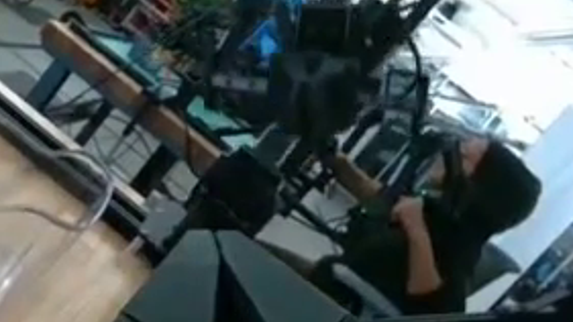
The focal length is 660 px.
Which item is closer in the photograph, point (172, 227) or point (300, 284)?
point (300, 284)

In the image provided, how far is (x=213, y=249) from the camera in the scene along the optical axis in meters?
0.097

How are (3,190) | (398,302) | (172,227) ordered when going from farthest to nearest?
(398,302)
(172,227)
(3,190)

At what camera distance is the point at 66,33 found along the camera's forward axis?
171.9 cm

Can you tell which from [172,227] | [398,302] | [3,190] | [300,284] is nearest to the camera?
[300,284]

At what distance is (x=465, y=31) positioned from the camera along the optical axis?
5128 mm

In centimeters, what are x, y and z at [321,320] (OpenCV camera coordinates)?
(0.3, 1.8, 7.5)

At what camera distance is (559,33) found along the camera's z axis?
16.189 feet

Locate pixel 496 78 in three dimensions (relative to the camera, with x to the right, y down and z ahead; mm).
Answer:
(1487, -607, 5174)

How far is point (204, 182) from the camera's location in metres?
0.749

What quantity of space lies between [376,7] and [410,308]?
4.855 feet

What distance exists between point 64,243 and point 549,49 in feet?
16.474

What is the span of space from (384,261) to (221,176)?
1353 millimetres

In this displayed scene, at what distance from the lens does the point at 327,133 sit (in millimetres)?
550

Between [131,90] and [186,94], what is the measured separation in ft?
0.690

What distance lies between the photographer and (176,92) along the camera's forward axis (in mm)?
1869

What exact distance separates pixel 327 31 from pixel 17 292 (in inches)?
13.23

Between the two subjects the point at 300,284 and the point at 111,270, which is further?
the point at 111,270

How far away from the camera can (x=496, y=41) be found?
5.143 m

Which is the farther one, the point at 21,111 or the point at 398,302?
the point at 398,302

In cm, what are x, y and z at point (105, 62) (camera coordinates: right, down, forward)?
(-49.6, -27.0, 174.6)

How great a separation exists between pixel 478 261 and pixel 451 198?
0.762ft

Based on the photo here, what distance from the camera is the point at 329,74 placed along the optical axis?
539mm
